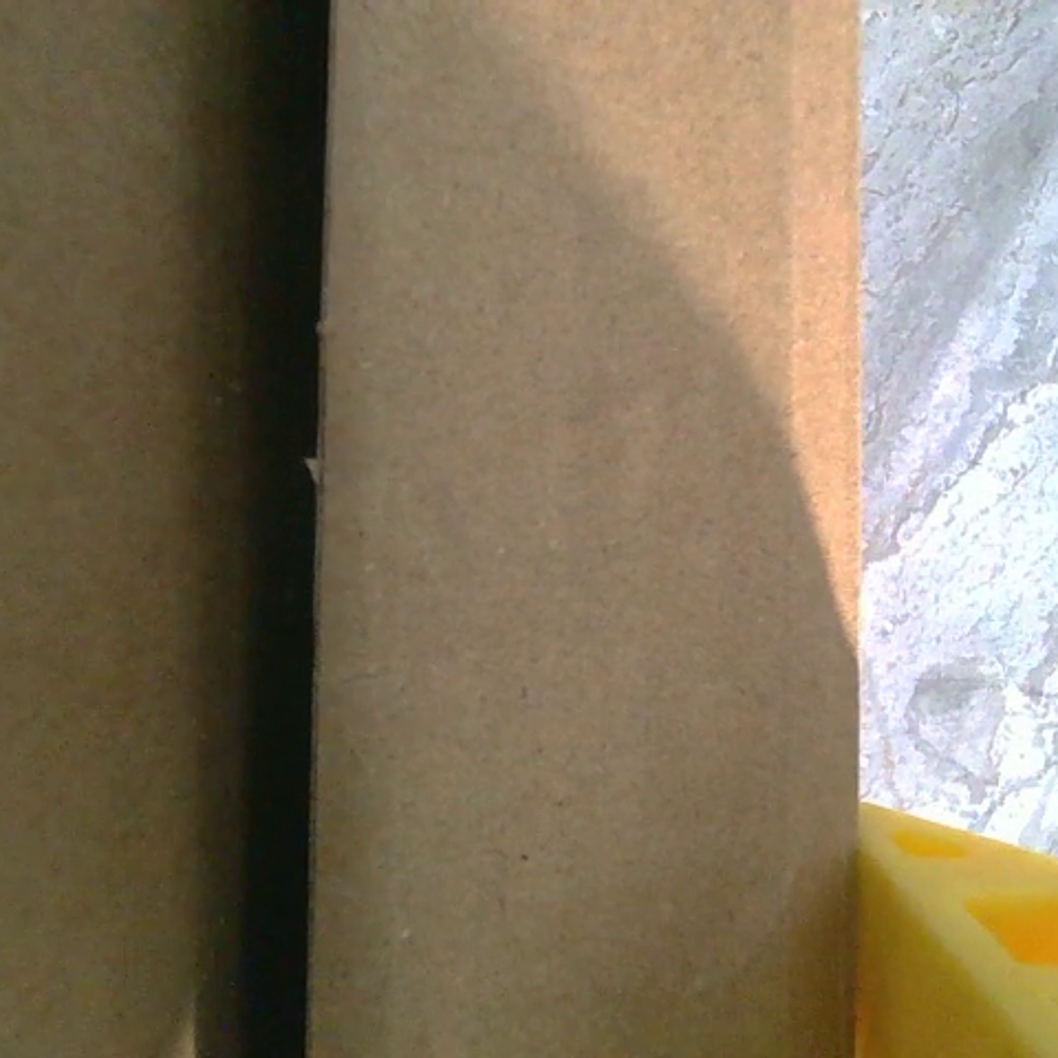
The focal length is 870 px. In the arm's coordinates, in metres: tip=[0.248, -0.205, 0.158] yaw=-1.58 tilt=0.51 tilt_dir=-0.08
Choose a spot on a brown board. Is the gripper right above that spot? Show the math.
Brown board: at (594, 452)
Where the gripper would land: (549, 855)
Error right in the image ≈ 0.003 m
Error up in the image ≈ 0.039 m
Image right, in the arm's axes = (cos(yaw), sin(yaw)) = (cos(-1.58), sin(-1.58)) = (-0.009, -1.000)
Image up, in the arm's axes = (-sin(yaw), cos(yaw)) = (1.000, -0.009)
Move = error right * image right + error up * image up = 0.003 * (-0.009, -1.000) + 0.039 * (1.000, -0.009) = (0.039, -0.003) m
Goal = tip + move = (0.248, -0.205) + (0.039, -0.003) = (0.287, -0.208) m
Length of the move = sqrt(0.039^2 + (-0.003)^2) = 0.039 m
Lined up (within 0.02 m)? 0.039 >= 0.02, so no
